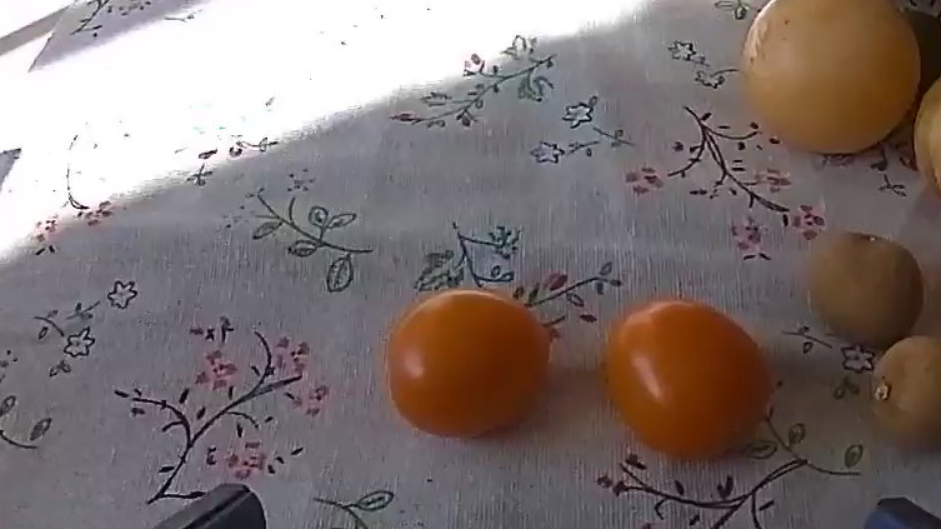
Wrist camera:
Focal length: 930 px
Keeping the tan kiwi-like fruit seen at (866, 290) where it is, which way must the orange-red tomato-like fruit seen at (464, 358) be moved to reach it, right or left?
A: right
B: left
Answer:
A: right
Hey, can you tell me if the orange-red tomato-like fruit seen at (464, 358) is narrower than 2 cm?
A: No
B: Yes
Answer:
A: No
